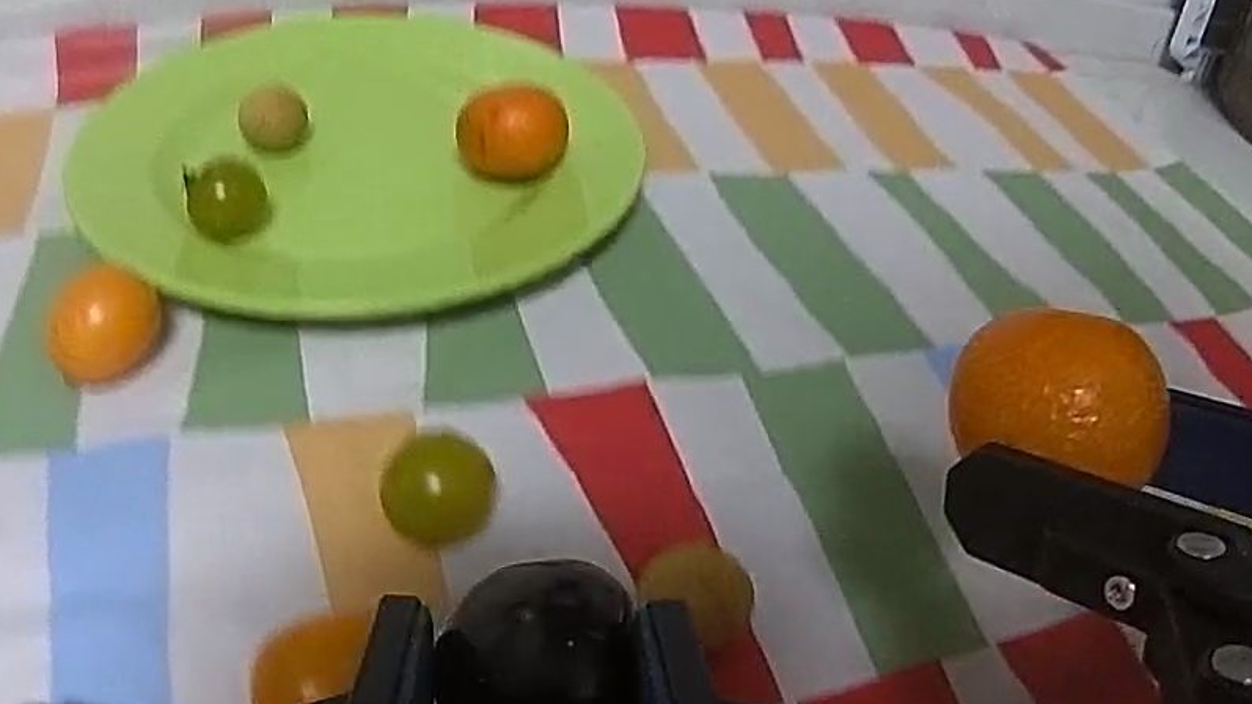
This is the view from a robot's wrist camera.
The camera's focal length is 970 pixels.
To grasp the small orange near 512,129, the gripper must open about 4.1 cm.
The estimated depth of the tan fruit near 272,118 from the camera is 34.9 cm.
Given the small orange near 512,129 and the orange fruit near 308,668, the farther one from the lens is the small orange.
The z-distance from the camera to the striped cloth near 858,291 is 33.2 cm.
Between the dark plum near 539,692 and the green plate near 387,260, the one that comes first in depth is the dark plum.
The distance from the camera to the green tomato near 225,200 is 30.7 cm.
